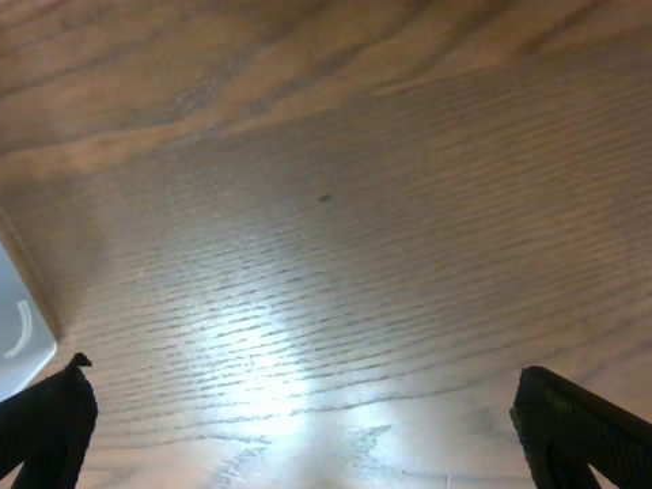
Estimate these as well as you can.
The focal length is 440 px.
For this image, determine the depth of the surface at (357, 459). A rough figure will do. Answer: 27 cm
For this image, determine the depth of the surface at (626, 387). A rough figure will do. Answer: 25 cm
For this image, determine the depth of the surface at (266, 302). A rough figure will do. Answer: 24 cm
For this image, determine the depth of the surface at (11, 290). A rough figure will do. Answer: 24 cm
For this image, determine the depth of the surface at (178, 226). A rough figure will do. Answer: 23 cm
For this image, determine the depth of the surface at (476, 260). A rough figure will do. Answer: 23 cm
